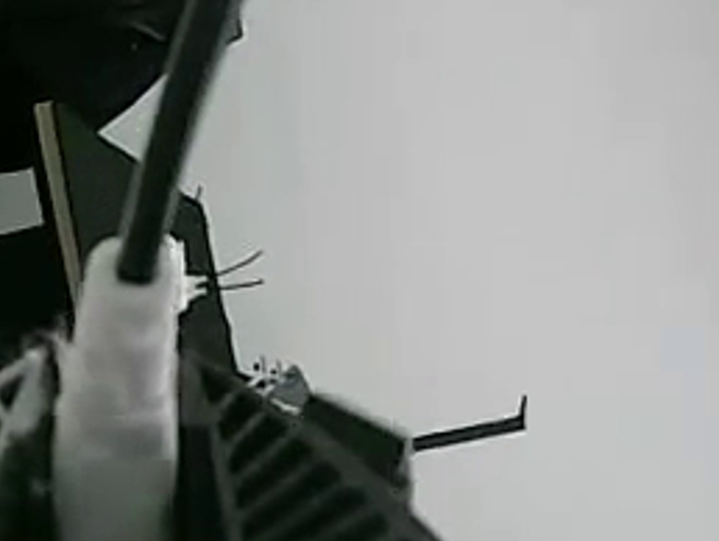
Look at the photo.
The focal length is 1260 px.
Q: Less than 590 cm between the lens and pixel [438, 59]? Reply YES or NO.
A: YES
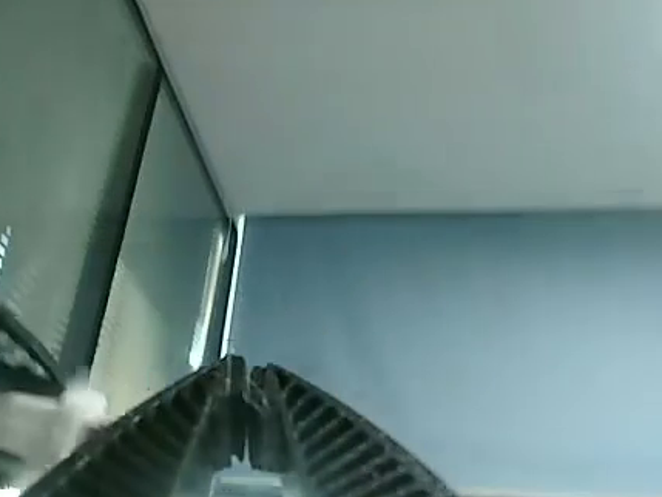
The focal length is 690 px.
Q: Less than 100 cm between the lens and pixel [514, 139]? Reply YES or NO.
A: NO
